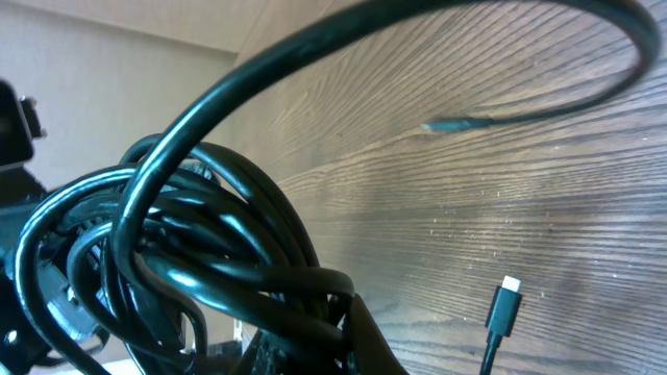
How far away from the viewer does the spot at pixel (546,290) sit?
Estimated at 20.8 cm.
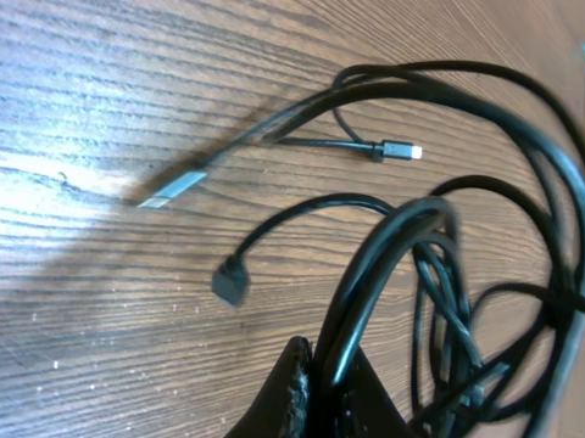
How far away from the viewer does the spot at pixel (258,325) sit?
Estimated at 24.3 cm.
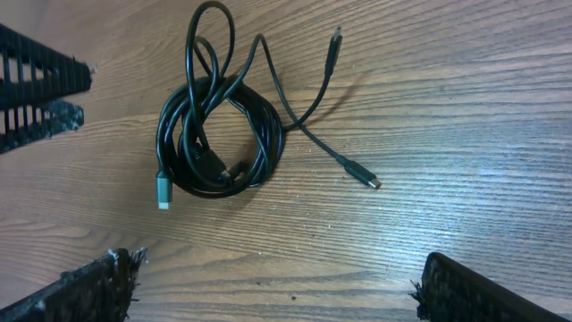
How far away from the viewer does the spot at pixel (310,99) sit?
Estimated at 28.0 cm.
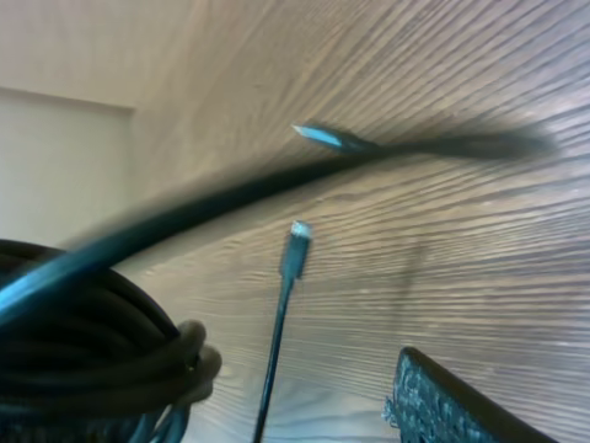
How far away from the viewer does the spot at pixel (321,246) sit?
Estimated at 34.5 cm.
